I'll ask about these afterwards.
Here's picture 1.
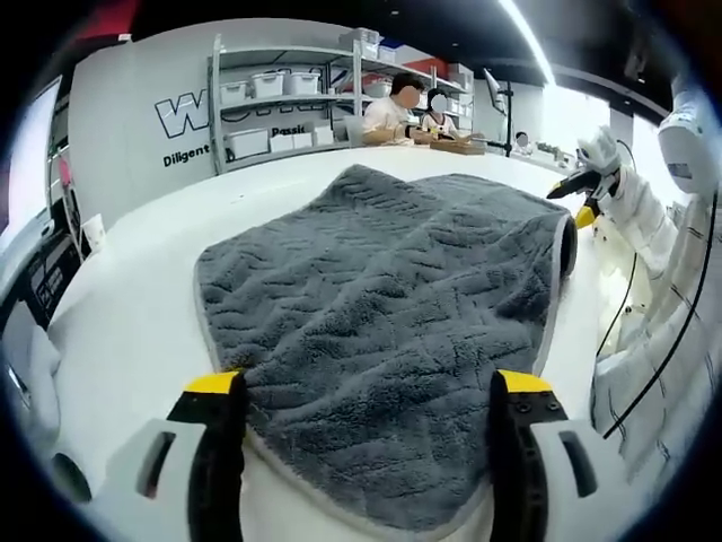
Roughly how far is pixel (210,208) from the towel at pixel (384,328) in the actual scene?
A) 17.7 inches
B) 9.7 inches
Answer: A
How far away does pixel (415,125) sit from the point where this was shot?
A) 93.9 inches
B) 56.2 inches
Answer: B
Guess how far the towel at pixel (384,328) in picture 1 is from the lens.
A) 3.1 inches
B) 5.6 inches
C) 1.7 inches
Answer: B
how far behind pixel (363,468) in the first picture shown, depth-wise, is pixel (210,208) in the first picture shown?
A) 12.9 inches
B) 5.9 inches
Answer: A
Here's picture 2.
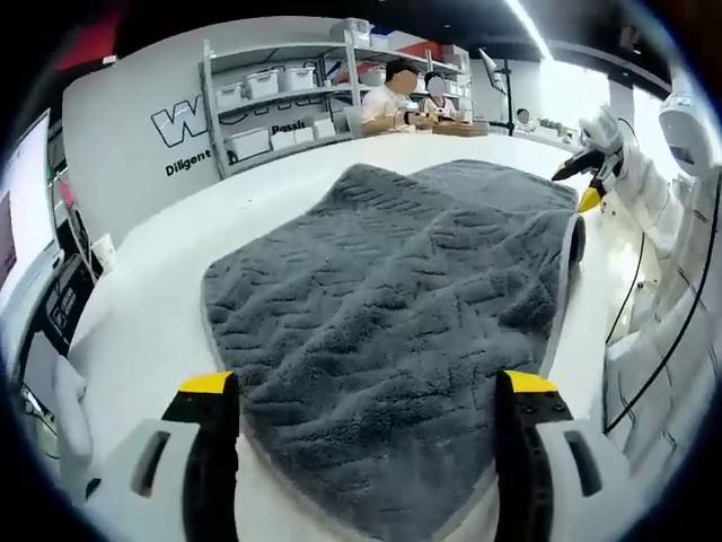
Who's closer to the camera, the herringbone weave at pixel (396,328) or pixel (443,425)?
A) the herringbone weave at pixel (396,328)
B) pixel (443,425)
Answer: B
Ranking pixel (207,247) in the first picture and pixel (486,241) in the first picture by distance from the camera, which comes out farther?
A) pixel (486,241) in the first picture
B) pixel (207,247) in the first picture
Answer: B
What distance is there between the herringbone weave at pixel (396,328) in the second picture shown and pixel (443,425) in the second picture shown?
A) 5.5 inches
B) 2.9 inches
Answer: B
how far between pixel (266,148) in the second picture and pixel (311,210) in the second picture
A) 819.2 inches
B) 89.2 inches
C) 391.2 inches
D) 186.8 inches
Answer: B
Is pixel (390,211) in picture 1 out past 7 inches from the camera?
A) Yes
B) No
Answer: A
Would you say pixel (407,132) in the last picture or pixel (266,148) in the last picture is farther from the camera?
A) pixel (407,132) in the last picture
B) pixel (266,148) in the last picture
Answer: B
